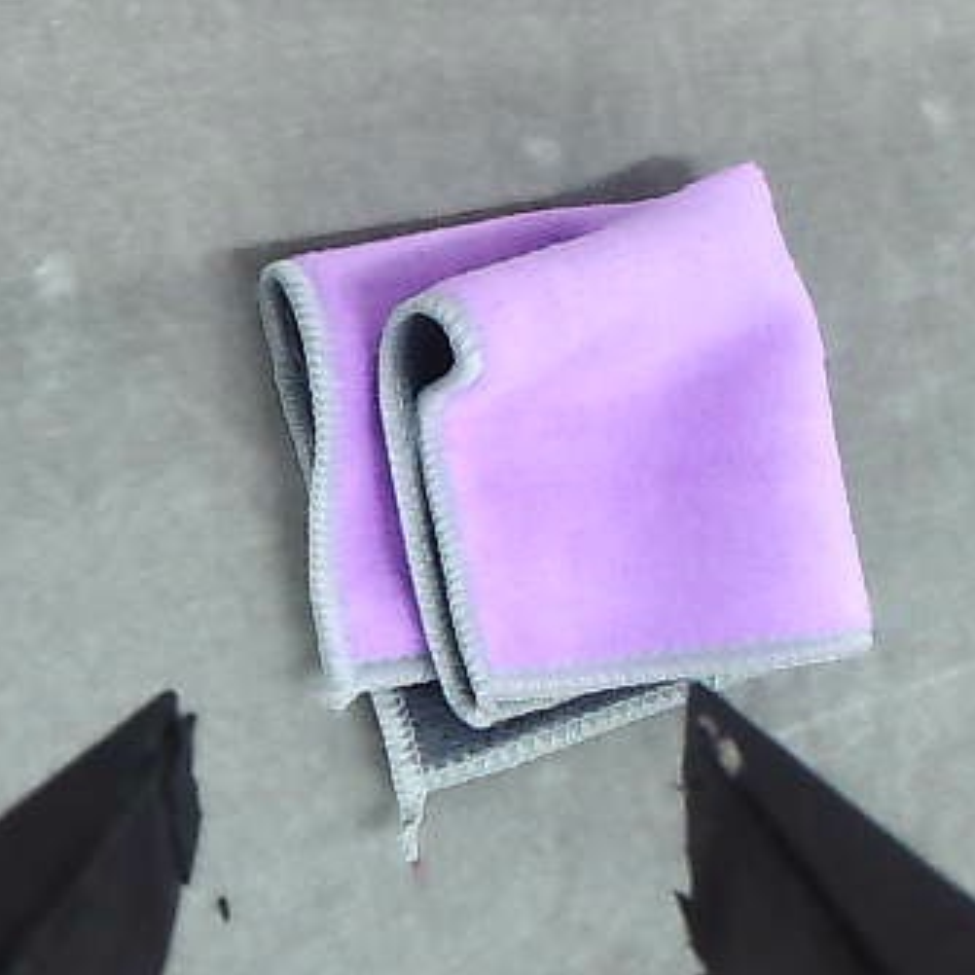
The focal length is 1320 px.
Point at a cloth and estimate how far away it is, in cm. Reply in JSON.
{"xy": [561, 410], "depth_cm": 31.2}
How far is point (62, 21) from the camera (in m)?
0.302
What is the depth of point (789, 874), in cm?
9.3
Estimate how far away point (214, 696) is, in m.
0.288
